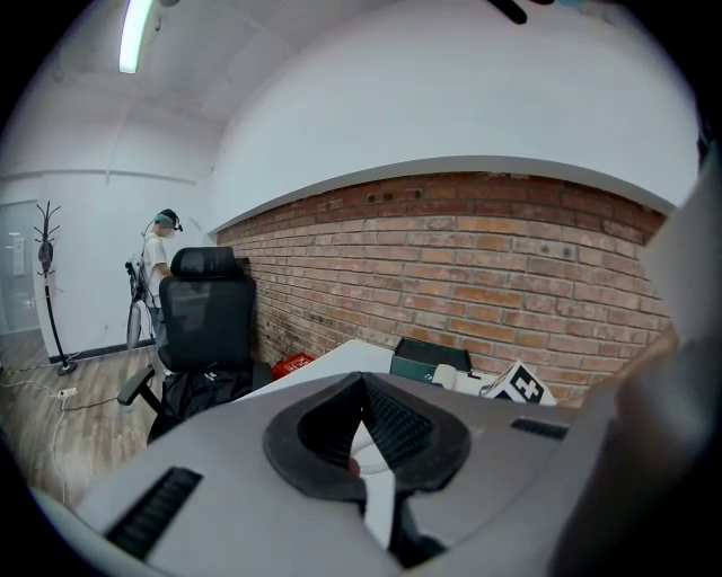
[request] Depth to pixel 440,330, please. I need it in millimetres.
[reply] 579
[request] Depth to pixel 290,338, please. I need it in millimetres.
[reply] 1075
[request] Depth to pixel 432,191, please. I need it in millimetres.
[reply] 550
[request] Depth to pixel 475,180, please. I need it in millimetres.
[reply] 466
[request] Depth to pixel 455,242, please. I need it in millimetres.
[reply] 532
